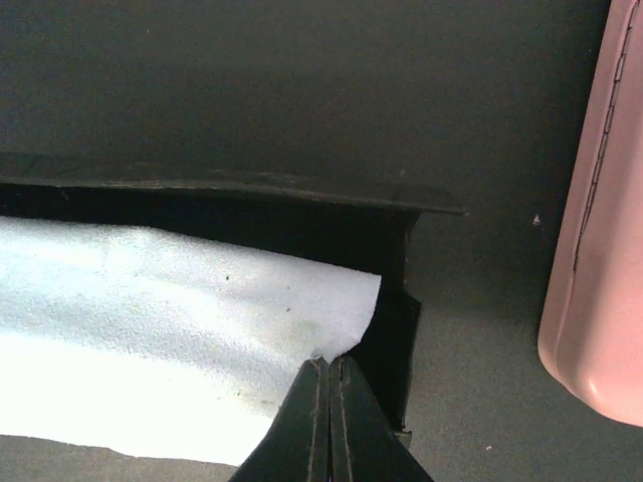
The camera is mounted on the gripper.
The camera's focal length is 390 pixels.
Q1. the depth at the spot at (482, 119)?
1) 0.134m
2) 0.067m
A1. 1

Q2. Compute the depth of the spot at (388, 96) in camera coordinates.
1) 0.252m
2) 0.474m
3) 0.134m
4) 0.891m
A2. 3

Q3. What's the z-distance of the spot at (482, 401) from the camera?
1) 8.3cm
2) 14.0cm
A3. 2

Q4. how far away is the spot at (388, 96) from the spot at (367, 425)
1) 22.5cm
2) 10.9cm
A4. 2

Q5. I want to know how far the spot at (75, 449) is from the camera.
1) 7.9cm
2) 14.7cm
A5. 2

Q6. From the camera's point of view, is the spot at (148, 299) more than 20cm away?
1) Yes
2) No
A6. 2

